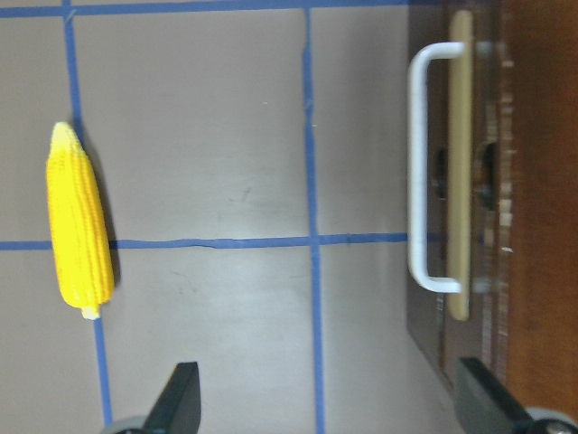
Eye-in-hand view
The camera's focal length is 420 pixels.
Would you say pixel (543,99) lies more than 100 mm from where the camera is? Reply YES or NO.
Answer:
YES.
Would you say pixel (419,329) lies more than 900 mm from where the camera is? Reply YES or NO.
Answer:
NO.
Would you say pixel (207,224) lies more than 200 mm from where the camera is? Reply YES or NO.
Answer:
YES.
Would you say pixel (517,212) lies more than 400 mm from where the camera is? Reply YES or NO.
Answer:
NO.
